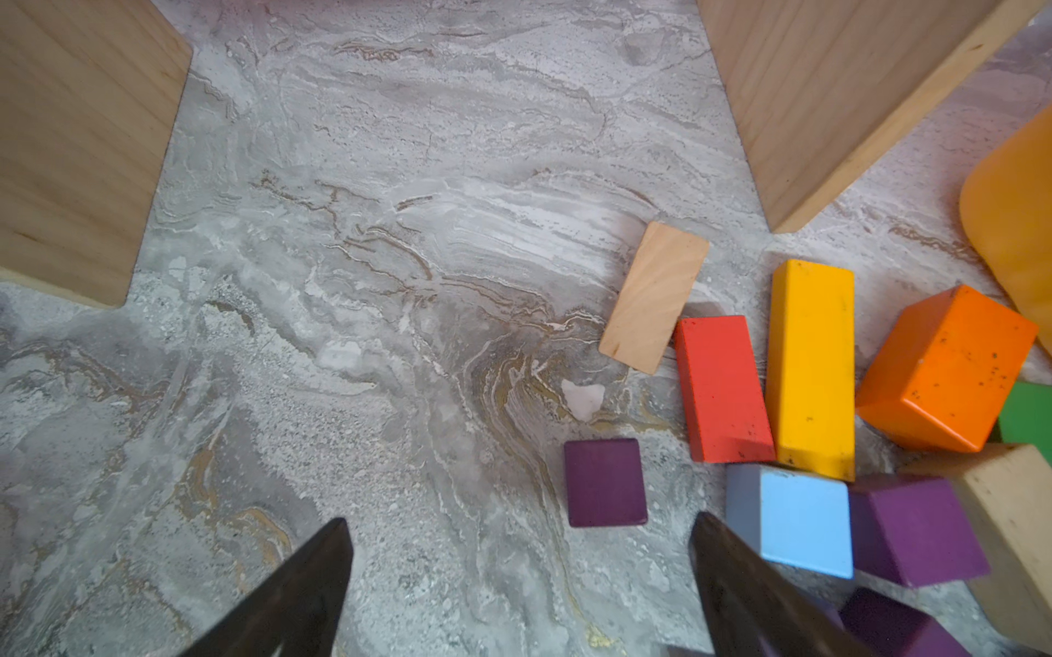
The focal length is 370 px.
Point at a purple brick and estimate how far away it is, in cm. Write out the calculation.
Position in the image: (604, 468)
Opposite edges: (566, 485), (642, 480)
Span in pixels = √((642 − 566)² + (485 − 480)²) = 76 px
True span ≈ 2.9 cm
Distance = focal length × true span / span in pixels = 370 × 2.9 / 76 = 14.1 cm
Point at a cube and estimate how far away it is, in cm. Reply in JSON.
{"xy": [787, 509], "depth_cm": 13.4}
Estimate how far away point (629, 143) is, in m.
0.223
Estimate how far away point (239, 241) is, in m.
0.225
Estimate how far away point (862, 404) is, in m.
0.160
